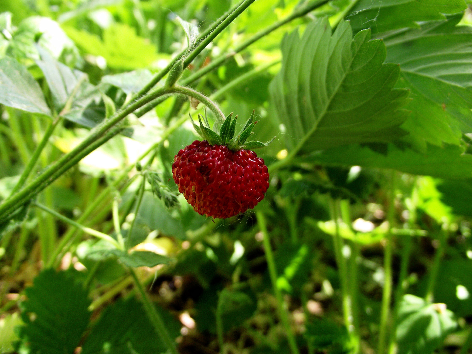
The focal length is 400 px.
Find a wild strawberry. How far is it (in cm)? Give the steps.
Location: (221, 170)
Endpoints: (216, 217), (230, 114)
Span in pixels = sqrt((230 - 216)^2 + (217 - 114)^2) = 104 px
Actual span ≈ 1.6 cm
Distance from the camera = focal length * actual span / span in pixels = 400 * 1.6 / 104 = 6.2 cm
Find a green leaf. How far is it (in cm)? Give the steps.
Location: (337, 89)
Endpoints: (282, 52), (404, 131)
Span in pixels = sqrt((404 - 282)^2 + (131 - 52)^2) = 145 px
Actual span ≈ 2.7 cm
Distance from the camera = focal length * actual span / span in pixels = 400 * 2.7 / 145 = 7.4 cm
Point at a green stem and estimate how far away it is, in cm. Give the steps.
Location: (352, 273)
Endpoints: (346, 199), (357, 350)
Span in pixels = sqrt((357 - 346)^2 + (350 - 199)^2) = 151 px
Actual span ≈ 4.1 cm
Distance from the camera = focal length * actual span / span in pixels = 400 * 4.1 / 151 = 10.9 cm
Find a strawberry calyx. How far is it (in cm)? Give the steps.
Location: (229, 133)
Endpoints: (192, 123), (271, 141)
Span in pixels = sqrt((271 - 192)^2 + (141 - 123)^2) = 81 px
Actual span ≈ 1.2 cm
Distance from the camera = focal length * actual span / span in pixels = 400 * 1.2 / 81 = 5.9 cm
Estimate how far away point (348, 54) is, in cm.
6.7
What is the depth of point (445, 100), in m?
0.075
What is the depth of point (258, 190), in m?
0.062
